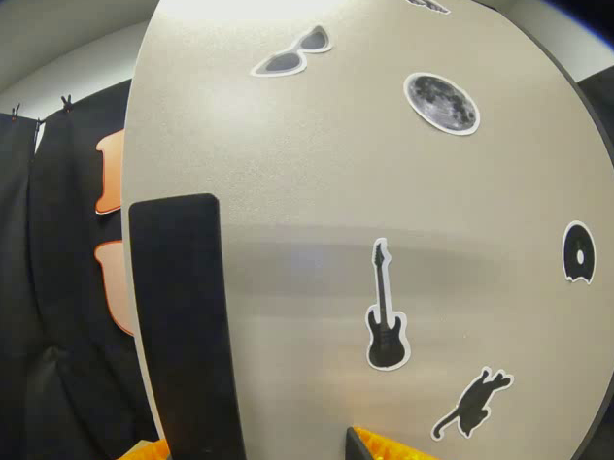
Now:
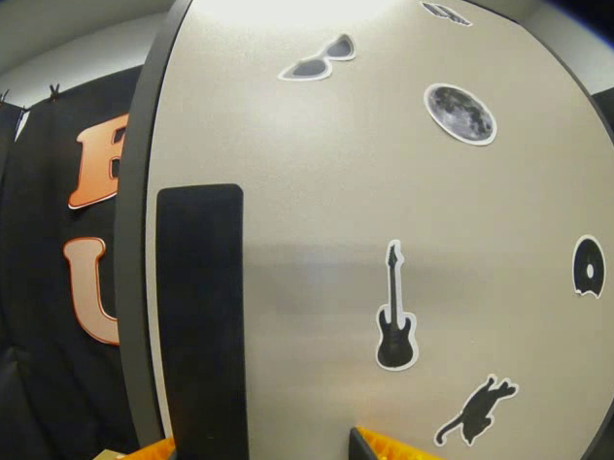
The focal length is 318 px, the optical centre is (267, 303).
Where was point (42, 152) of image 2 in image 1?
[64, 163]
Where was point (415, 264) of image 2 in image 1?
[402, 259]
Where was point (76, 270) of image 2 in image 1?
[108, 272]
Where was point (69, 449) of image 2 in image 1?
[106, 443]
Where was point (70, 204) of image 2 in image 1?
[97, 210]
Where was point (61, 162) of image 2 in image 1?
[84, 171]
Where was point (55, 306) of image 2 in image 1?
[90, 306]
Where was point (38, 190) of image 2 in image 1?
[64, 199]
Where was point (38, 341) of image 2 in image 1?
[75, 341]
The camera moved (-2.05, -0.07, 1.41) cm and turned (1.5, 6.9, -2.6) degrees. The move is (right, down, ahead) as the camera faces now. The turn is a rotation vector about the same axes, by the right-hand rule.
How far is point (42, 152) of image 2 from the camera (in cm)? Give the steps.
Match in image 1: (64, 163)
Lens distortion: too large to triangulate
Estimated depth ≈ 58.7 cm
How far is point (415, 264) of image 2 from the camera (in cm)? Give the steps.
Match in image 1: (402, 259)
Lens distortion: too large to triangulate
Estimated depth ≈ 12.8 cm
